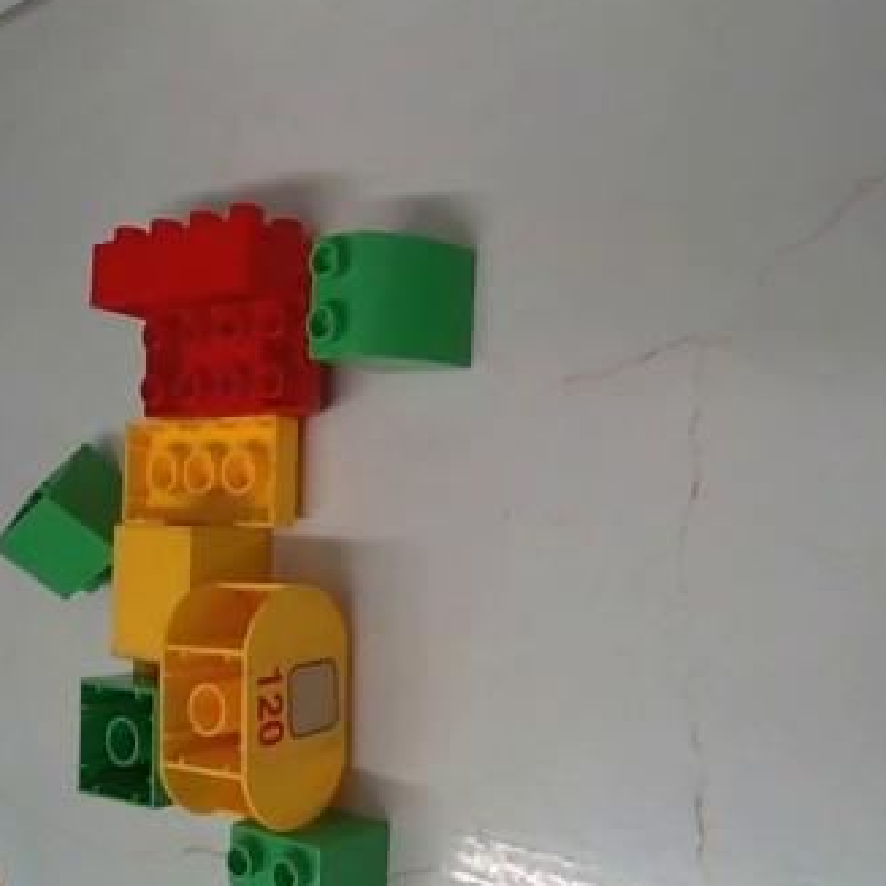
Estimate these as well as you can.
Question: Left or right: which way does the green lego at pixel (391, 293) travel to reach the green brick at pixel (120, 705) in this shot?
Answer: left

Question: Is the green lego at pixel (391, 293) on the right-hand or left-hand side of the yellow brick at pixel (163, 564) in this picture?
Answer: right

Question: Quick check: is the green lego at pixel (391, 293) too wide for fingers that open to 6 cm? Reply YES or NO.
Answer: NO

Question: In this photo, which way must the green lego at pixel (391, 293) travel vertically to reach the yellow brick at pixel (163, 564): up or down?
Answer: down

